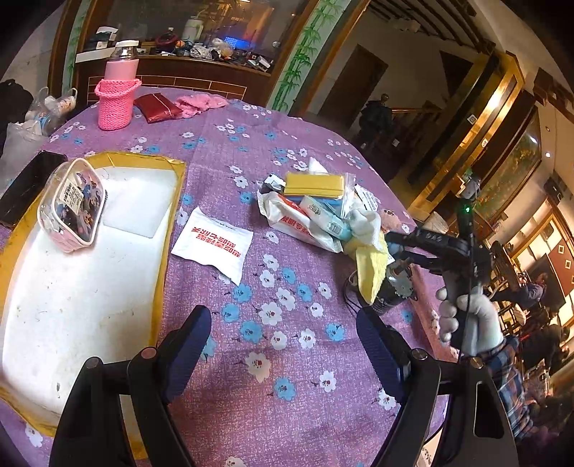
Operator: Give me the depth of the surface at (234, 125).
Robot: 47.0cm
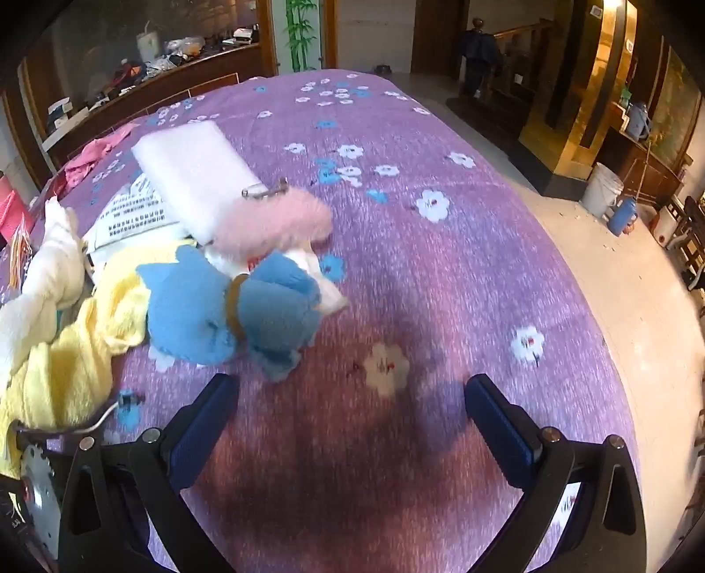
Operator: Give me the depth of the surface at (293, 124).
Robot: 25.8cm
